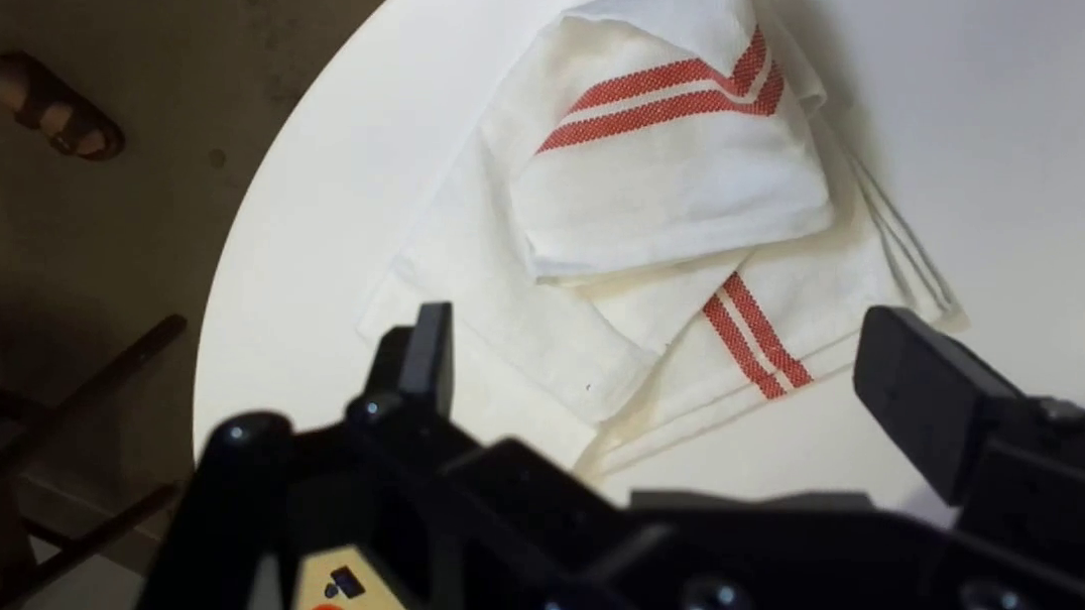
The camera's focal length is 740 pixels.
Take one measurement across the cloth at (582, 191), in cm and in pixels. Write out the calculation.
True size ≈ 21.0 cm
Edge pixels: (514, 66), (708, 424)
Size in pixels = √((708 − 514)² + (424 − 66)²) = 407 px
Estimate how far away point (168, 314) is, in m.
1.632
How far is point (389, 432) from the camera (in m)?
0.107
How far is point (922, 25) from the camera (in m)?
0.306
